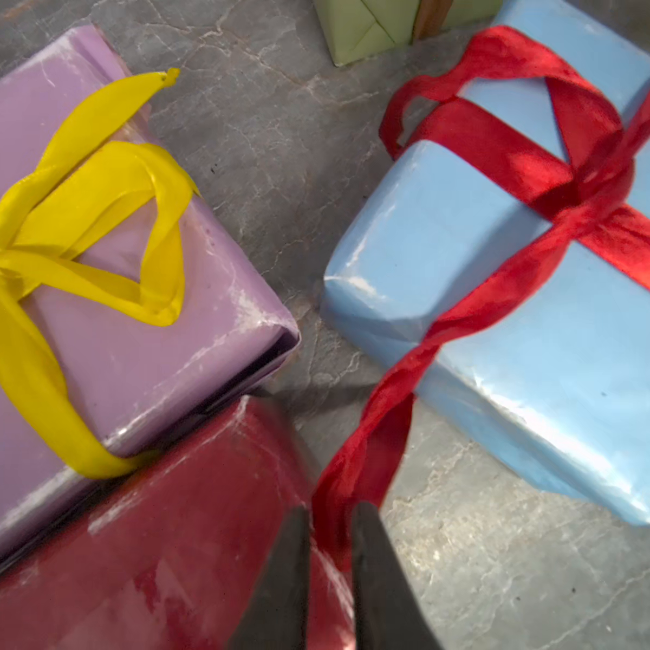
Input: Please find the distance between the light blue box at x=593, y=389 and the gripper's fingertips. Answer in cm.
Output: 9.2 cm
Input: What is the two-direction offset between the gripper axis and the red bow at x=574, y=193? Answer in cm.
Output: 8.5 cm to the right; 6.8 cm up
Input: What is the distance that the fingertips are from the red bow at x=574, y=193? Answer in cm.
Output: 12.7 cm
